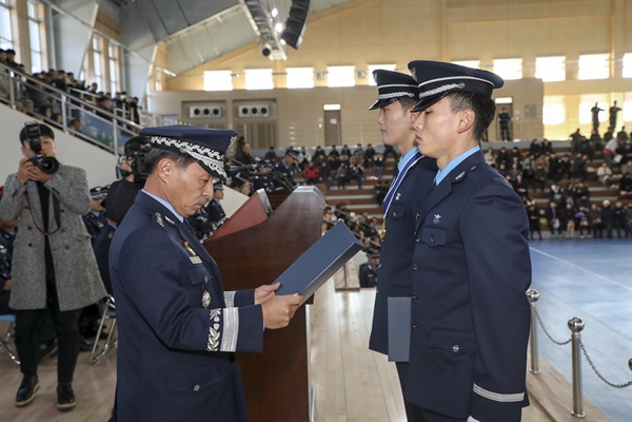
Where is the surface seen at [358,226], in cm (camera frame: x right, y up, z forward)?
(93, -33, 1243)

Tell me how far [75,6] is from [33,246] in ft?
48.3

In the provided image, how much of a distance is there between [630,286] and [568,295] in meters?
1.35

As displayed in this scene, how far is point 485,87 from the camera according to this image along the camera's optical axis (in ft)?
5.32

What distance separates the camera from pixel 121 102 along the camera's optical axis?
13469mm

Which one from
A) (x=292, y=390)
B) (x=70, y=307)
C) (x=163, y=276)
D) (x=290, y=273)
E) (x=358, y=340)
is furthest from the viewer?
(x=358, y=340)

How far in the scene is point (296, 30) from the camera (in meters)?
15.2

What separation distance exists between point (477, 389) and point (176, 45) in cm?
2463

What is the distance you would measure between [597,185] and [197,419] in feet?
64.7

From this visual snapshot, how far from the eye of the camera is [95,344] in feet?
13.3

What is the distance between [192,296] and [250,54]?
24.9 meters

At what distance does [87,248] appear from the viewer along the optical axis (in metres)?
3.29

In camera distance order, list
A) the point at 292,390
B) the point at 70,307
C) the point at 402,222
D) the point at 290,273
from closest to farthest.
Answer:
the point at 290,273
the point at 402,222
the point at 292,390
the point at 70,307

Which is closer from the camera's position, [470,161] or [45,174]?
[470,161]

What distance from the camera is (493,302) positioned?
1.43 m

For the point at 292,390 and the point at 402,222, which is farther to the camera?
the point at 292,390

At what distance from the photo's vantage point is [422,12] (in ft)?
82.9

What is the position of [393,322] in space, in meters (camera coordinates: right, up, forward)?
(0.25, -0.36, 1.83)

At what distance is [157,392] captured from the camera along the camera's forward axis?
1.50 m

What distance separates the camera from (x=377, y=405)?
342 centimetres

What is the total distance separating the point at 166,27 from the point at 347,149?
7868 millimetres

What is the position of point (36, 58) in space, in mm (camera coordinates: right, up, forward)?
(-6936, 3775, 14102)

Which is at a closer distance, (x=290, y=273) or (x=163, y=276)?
(x=163, y=276)
